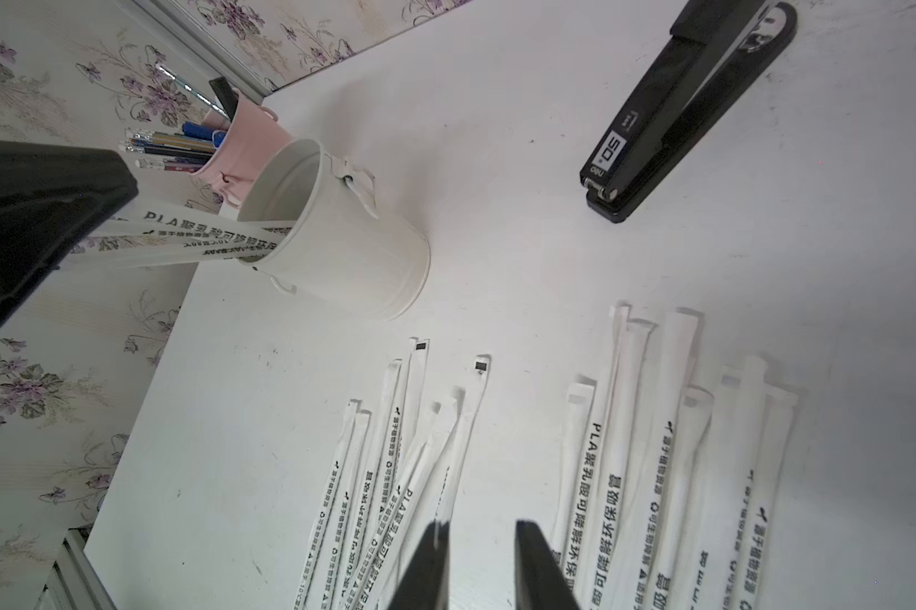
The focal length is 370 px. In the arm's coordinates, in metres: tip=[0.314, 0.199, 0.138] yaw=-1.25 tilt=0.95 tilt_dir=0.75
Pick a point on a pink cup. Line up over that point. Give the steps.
Pink cup: at (254, 141)
Going straight down, the gripper lands at: (599, 513)
Offset right in the picture: about -0.277 m
Offset up in the picture: about 0.305 m
Picture right, in the arm's axes = (cos(yaw), sin(yaw)) = (cos(-1.25), sin(-1.25)) = (0.315, -0.949)
Picture up, in the arm's axes = (-sin(yaw), cos(yaw)) = (0.949, 0.315)
Move = offset right * picture right + offset up * picture up = -0.277 * (0.315, -0.949) + 0.305 * (0.949, 0.315) = (0.202, 0.359) m
Goal = tip + move = (0.314, 0.199) + (0.202, 0.359) = (0.516, 0.558) m
Length of the move = sqrt(0.202^2 + 0.359^2) = 0.412 m
Lined up to begin with (within 0.02 m)? 0.412 >= 0.02, so no
